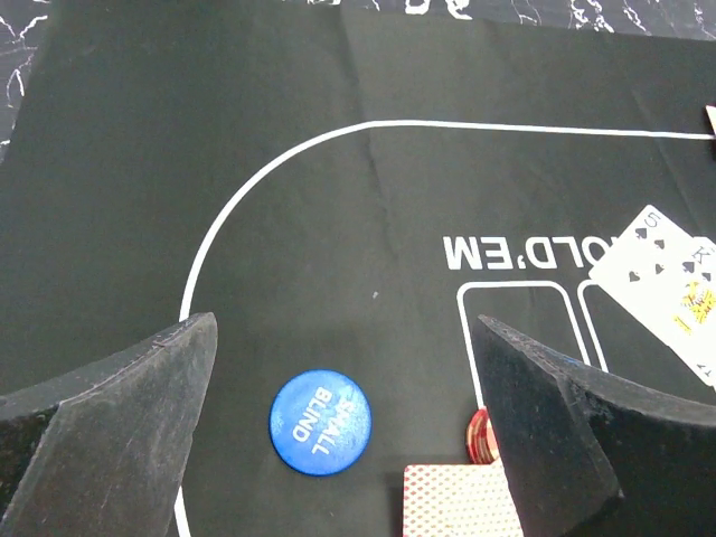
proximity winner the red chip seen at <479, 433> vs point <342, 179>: the red chip seen at <479, 433>
